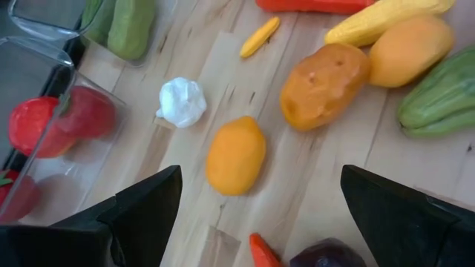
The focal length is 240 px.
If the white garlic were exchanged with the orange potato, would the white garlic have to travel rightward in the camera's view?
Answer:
yes
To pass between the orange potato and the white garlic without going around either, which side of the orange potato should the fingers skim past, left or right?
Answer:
left
